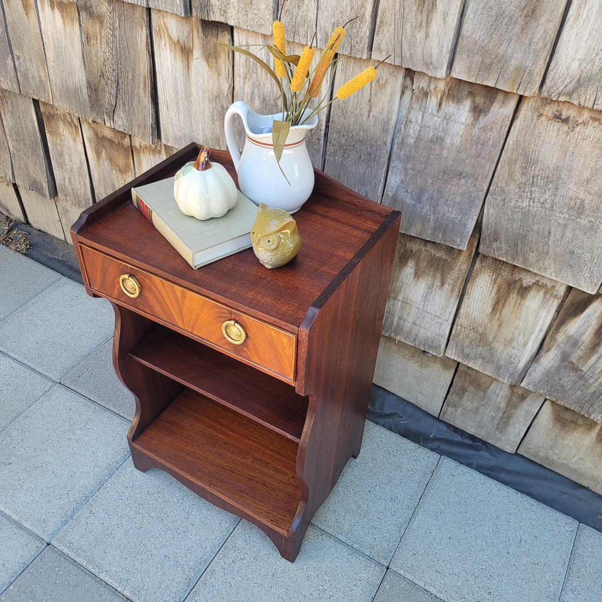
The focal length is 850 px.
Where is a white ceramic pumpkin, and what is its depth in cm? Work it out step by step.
Location: (204, 188)
Edges: (188, 162), (221, 216)
Size in pixels = √((221 - 188)² + (216 - 162)²) = 63 px
Real size ≈ 11.0 cm
Distance from the camera = focal length × real size / size in pixels = 850 × 11.0 / 63 = 148.4 cm
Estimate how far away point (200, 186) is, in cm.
148.2
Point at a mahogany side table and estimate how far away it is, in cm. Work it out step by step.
Location: (263, 379)
Edges: (179, 153), (297, 554)
Size in pixels = √((297 - 179)² + (554 - 153)²) = 418 px
Real size ≈ 79.0 cm
Distance from the camera = focal length × real size / size in pixels = 850 × 79.0 / 418 = 160.6 cm
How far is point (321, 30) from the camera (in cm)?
162.7
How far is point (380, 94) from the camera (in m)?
1.66
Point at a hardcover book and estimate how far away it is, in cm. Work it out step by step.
Location: (194, 229)
Edges: (132, 199), (250, 243)
Size in pixels = √((250 - 132)² + (243 - 199)²) = 126 px
Real size ≈ 22.2 cm
Distance from the camera = focal length × real size / size in pixels = 850 × 22.2 / 126 = 149.8 cm
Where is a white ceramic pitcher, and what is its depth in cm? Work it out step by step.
Location: (266, 163)
Edges: (235, 103), (300, 208)
Size in pixels = √((300 - 235)² + (208 - 103)²) = 123 px
Real size ≈ 22.3 cm
Distance from the camera = focal length × real size / size in pixels = 850 × 22.3 / 123 = 154.1 cm
